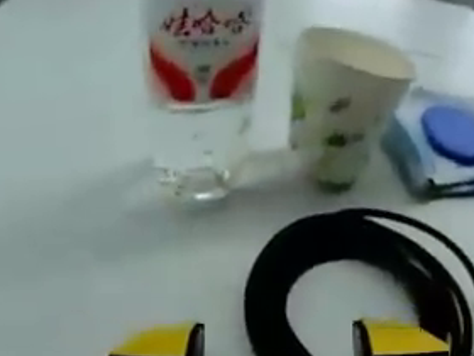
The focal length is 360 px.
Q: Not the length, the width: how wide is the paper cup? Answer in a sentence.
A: The paper cup measures 54 millimeters across.
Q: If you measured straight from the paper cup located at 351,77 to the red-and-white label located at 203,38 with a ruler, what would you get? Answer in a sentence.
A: Measured point to point, the paper cup located at 351,77 and the red-and-white label located at 203,38 are 73 millimeters apart.
